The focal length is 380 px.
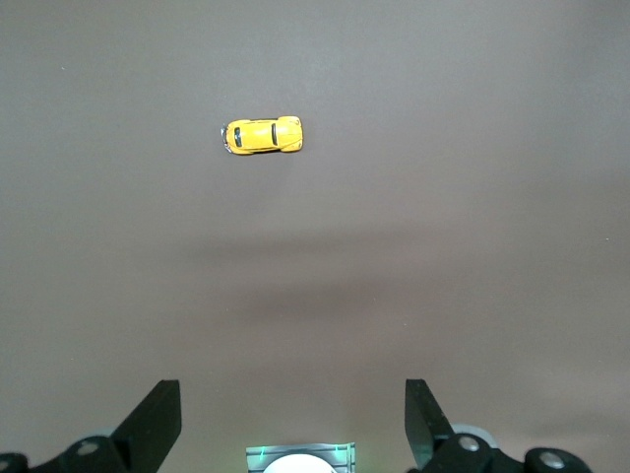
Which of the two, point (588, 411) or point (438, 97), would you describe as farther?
point (588, 411)

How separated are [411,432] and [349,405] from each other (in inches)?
22.49

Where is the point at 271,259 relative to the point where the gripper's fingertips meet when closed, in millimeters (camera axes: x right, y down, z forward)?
(-62, -33, 428)

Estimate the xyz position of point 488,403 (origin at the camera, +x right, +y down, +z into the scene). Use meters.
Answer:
(0.304, 0.289, 0.674)

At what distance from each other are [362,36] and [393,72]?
63 millimetres

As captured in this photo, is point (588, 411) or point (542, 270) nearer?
point (542, 270)

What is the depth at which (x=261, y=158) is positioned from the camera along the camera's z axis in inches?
21.80

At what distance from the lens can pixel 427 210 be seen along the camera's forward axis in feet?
1.908

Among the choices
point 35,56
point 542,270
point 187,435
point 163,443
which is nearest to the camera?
point 163,443

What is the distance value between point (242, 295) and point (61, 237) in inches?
11.22

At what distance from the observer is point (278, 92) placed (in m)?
0.532

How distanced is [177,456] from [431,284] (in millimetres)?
543

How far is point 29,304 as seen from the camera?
1.955ft

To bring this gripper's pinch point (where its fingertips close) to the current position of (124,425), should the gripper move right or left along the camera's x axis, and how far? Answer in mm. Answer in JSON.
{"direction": "left", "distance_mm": 49}

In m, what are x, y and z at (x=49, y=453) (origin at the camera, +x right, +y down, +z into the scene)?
(-0.472, 0.374, 0.667)

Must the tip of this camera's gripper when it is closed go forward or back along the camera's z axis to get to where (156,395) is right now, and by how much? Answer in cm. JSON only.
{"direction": "back", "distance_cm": 3.0}

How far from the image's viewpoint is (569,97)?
0.547 metres

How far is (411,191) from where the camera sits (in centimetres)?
57.4

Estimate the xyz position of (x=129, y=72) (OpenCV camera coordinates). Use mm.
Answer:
(-258, -230, 517)

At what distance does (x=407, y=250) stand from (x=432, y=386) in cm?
25.4

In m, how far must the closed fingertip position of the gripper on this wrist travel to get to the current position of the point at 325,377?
0.514

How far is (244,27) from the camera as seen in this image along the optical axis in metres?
0.509

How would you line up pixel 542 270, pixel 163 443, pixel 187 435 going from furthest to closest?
pixel 187 435, pixel 542 270, pixel 163 443

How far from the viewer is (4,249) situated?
0.572 metres

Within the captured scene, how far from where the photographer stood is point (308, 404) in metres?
0.661

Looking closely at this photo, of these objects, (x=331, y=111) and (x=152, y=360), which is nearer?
(x=331, y=111)

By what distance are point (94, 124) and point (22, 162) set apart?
0.394 feet
